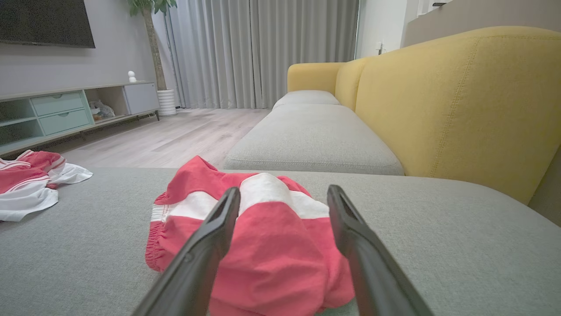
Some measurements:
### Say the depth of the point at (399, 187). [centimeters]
40.1

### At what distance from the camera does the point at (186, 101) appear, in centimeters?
374.9

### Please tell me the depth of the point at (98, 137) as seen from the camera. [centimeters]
217.5

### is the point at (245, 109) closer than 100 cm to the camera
no

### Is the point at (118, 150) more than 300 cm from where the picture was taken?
no

